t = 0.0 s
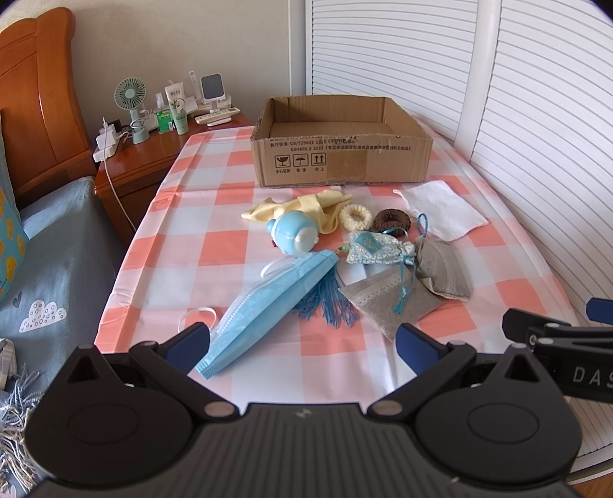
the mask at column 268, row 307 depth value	239 mm.
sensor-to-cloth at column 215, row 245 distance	330 mm.
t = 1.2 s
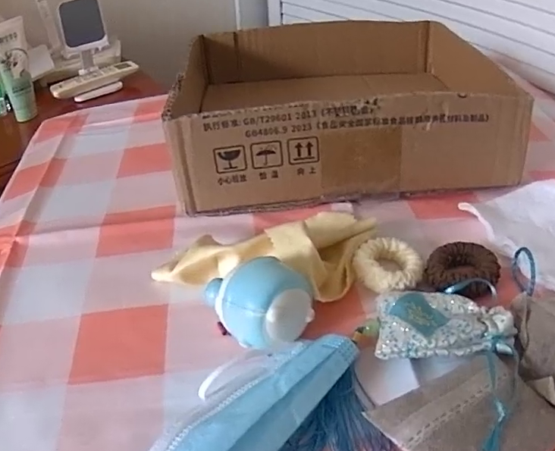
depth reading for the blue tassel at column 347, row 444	235 mm.
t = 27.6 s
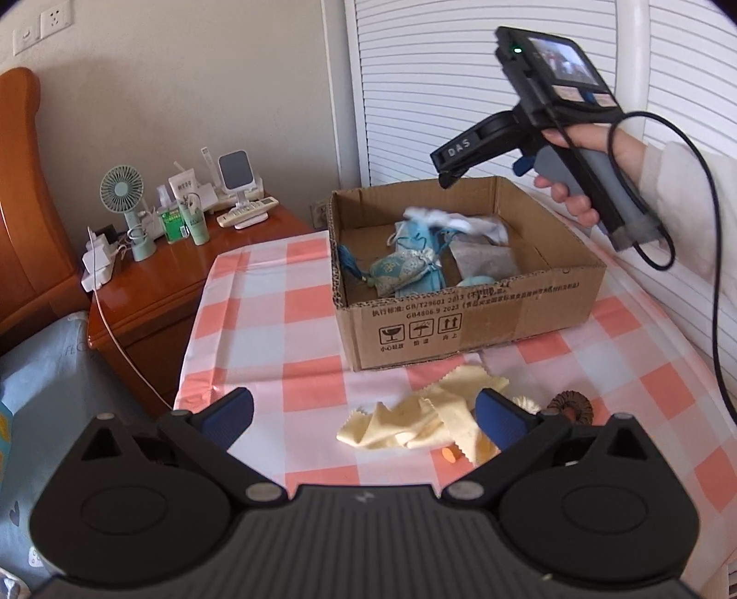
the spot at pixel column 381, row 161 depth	935 mm.
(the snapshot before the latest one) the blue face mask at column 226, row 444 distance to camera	215 mm.
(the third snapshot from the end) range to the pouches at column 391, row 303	245 mm.
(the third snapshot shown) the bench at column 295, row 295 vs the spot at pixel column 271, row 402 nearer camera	The spot at pixel column 271, row 402.
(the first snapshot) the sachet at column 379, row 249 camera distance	290 mm.
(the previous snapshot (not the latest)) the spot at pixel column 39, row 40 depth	970 mm.
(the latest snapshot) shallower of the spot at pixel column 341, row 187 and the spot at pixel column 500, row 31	The spot at pixel column 500, row 31.
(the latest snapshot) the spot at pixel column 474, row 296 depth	260 mm.
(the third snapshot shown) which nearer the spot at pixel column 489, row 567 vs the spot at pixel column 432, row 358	The spot at pixel column 489, row 567.
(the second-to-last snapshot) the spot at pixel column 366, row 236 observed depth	345 mm.
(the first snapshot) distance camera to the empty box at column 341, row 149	361 mm.
